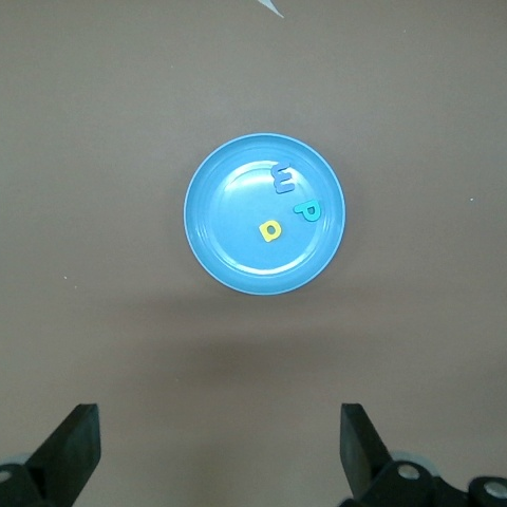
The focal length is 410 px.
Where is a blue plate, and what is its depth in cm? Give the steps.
Location: (263, 213)
Endpoints: (264, 133), (264, 294)
Span in pixels = 294 - 133 = 161 px
Real span ~ 19.7 cm
Depth = focal length * real span / span in pixels = 410 * 19.7 / 161 = 50.2 cm
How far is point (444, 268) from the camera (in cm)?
53.3
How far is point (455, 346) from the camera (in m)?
0.547
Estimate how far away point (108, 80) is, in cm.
50.5
